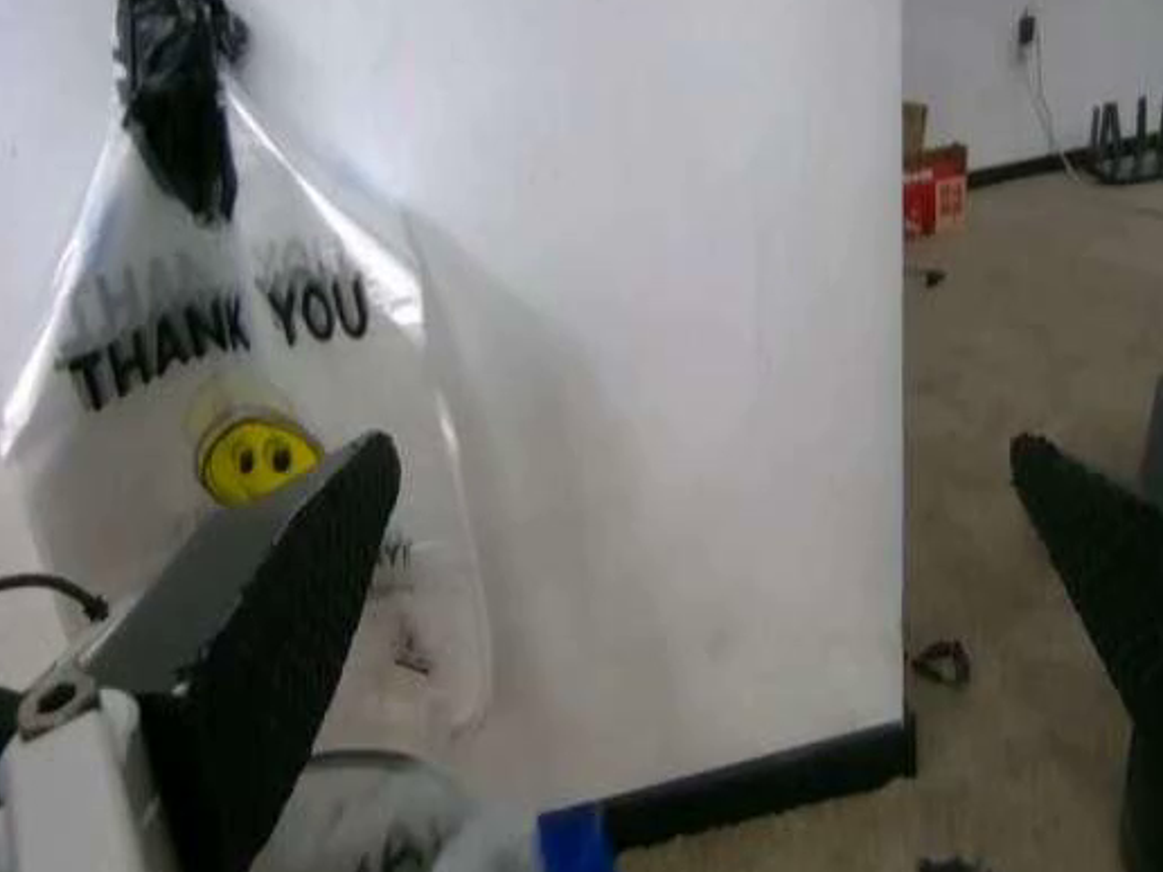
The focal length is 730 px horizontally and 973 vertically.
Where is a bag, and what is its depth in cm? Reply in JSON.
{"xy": [233, 330], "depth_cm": 52.5}
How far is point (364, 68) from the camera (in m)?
0.506
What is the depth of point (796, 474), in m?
0.627
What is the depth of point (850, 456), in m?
0.629
